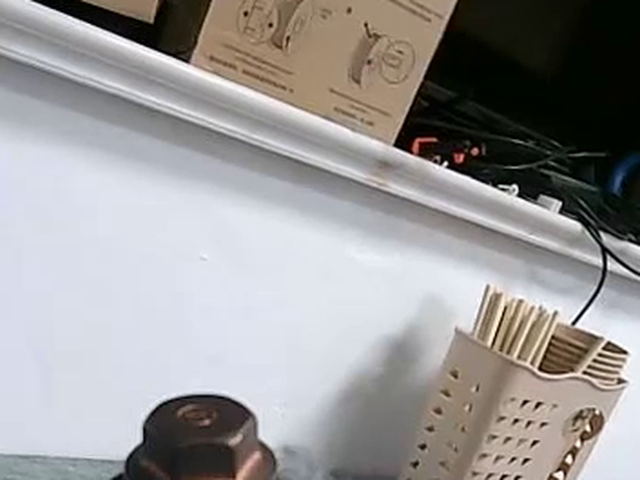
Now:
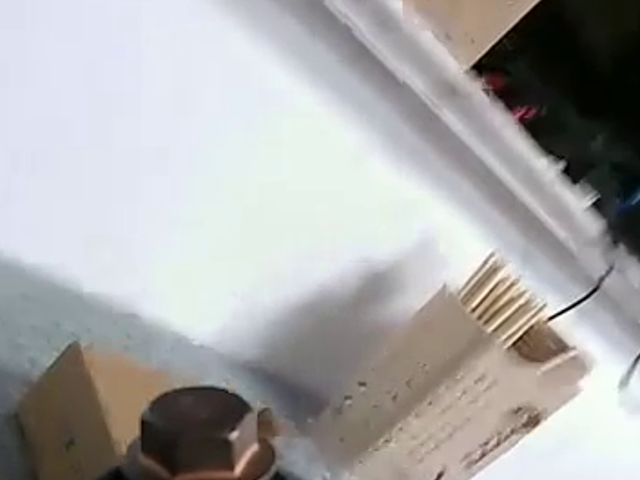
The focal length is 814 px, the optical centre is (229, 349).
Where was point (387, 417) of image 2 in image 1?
[456, 468]
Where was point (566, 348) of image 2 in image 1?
[596, 341]
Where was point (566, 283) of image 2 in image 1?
[579, 284]
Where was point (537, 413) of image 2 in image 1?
[598, 413]
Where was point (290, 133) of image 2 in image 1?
[262, 254]
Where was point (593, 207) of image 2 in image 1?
[562, 211]
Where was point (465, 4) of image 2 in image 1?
[369, 90]
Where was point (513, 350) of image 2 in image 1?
[546, 363]
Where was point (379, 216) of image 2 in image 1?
[373, 292]
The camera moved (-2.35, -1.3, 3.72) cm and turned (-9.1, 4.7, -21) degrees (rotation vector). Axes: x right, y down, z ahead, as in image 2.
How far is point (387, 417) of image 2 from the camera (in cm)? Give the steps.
In image 1: (456, 468)
Lens distortion: small
With the camera's turn undone = (456, 468) rotated by (9.1, -4.7, 21) degrees = (351, 399)
Shift in x = 351 − 387 = -36 px
Pixels from centre = 351 − 229 = 122 px
Depth = (focal length × move right − pixels from centre × move ahead) / shift = (814 × (-2.35) − 122 × 3.72) / (-36) = (-1912.9 − 453.84) / (-36) = -2366.74 / (-36) = 65.7 cm
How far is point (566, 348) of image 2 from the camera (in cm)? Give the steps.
In image 1: (596, 341)
Lens distortion: small
With the camera's turn undone = (596, 341) rotated by (9.1, -4.7, 21) degrees = (522, 333)
Shift in x = 522 − 566 = -44 px
Pixels from centre = 522 − 229 = 293 px
Depth = (focal length × move right − pixels from centre × move ahead) / shift = (814 × (-2.35) − 293 × 3.72) / (-44) = (-1912.9 − 1089.96) / (-44) = -3002.86 / (-44) = 68.2 cm
